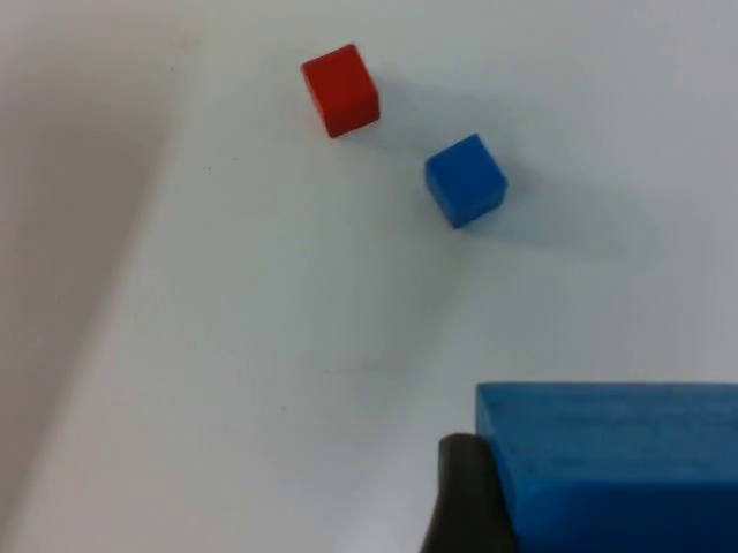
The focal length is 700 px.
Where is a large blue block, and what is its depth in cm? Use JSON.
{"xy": [611, 467], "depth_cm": 9.8}
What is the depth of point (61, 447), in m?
0.338
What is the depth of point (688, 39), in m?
0.376
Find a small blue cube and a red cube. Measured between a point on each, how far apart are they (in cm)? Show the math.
Small blue cube: at (467, 184), depth ~ 33.2 cm
Red cube: at (344, 92), depth ~ 34.6 cm
Difference across the image ~ 7.5 cm
Depth difference = 34.6 - 33.2 = 1.4 cm
Total distance = sqrt(difference across the image**2 + depth difference**2) = sqrt(7.5**2 + 1.4**2) = 7.6 cm
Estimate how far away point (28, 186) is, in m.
0.373
